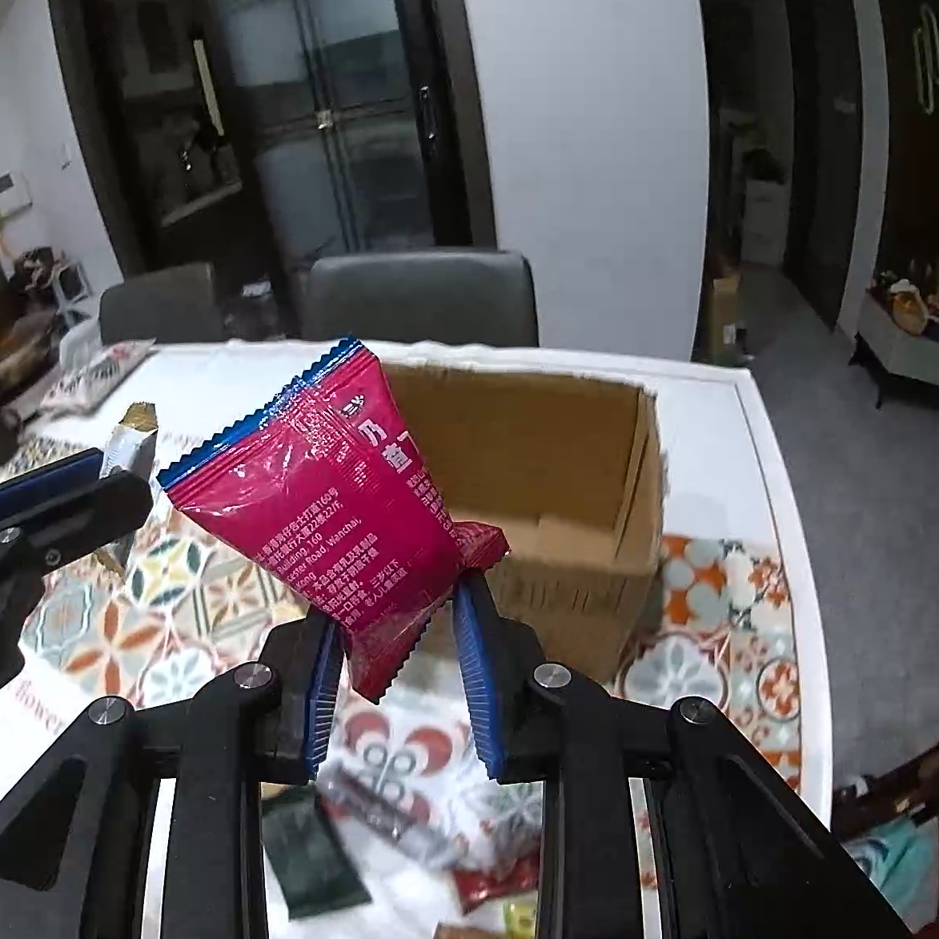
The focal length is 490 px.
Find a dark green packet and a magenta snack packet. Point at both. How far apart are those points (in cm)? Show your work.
Dark green packet: pixel (315, 864), depth ≈ 21.8 cm
Magenta snack packet: pixel (319, 485), depth ≈ 9.6 cm
Gap in the image plane ≈ 24.8 cm
Depth gap = 21.8 - 9.6 = 12.2 cm
Total distance = sqrt(gap in the image plane^2 + depth gap^2) = sqrt(24.8^2 + 12.2^2) = 27.6 cm
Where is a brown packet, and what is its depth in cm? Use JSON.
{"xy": [133, 445], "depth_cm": 13.6}
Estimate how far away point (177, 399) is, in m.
0.698
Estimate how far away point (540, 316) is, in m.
1.393
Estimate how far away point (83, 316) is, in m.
1.819
